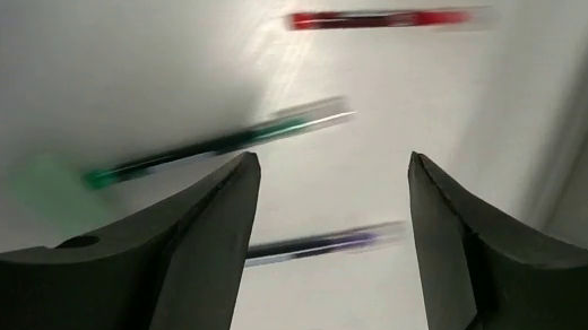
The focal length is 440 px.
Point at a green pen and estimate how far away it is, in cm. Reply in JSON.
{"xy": [302, 119], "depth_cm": 25.9}
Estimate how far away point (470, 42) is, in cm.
29.8
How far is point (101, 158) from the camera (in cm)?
22.1
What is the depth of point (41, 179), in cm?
21.2
